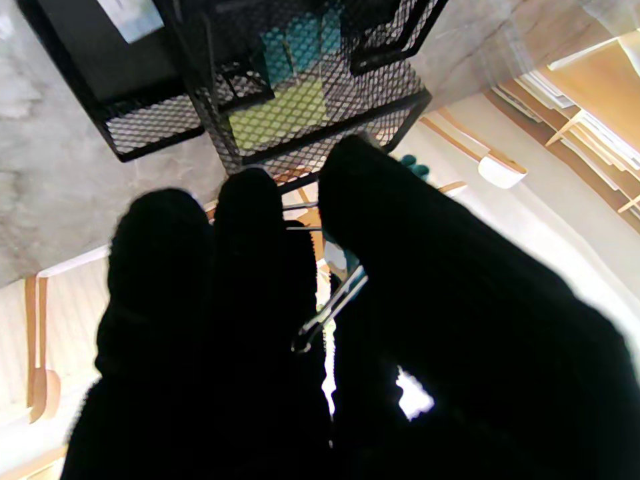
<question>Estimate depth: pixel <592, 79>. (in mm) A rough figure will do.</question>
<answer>roughly 558 millimeters</answer>
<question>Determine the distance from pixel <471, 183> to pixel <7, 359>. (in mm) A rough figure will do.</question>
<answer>roughly 526 millimeters</answer>
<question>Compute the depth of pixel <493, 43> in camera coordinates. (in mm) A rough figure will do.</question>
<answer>roughly 399 millimeters</answer>
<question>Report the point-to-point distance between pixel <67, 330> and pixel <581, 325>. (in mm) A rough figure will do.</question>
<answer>roughly 415 millimeters</answer>
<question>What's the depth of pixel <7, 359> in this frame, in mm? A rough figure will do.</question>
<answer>roughly 324 millimeters</answer>
